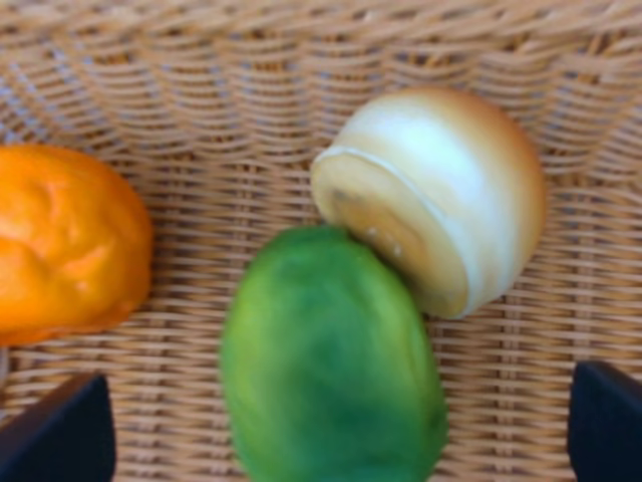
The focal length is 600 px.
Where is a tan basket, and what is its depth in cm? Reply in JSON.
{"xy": [201, 59], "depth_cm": 19.0}
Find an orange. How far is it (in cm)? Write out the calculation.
Pixel: (65, 241)
Endpoints: (76, 152), (76, 331)
Size in the image = 331 - 152 = 179 px
True size ~ 5.3 cm
Distance = focal length * true size / size in the image = 600 * 5.3 / 179 = 17.8 cm
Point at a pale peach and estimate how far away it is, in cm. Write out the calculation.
Pixel: (441, 192)
Endpoints: (381, 254), (507, 120)
Size in the image = sqrt((507 - 381)**2 + (254 - 120)**2) = 184 px
True size ~ 5.2 cm
Distance = focal length * true size / size in the image = 600 * 5.2 / 184 = 17.0 cm
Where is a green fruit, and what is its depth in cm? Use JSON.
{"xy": [331, 372], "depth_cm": 15.9}
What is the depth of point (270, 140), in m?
0.22
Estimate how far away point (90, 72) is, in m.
0.20
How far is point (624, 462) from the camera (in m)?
0.10
